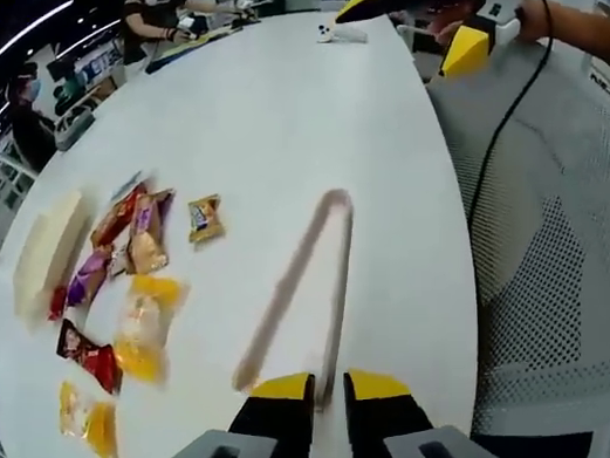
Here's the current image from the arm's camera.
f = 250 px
Between the point at x=321, y=239 and the point at x=374, y=158, the nearer to the camera turns out to be the point at x=321, y=239.
Seen from the camera, the point at x=472, y=253 lies at a depth of 15.5 cm.
The camera is separated from the point at x=264, y=301 by 14.5 cm.
From the lens, the point at x=444, y=287 is about 13.6 cm away.
From the look of it, the point at x=431, y=381 is 10.5 cm from the camera.
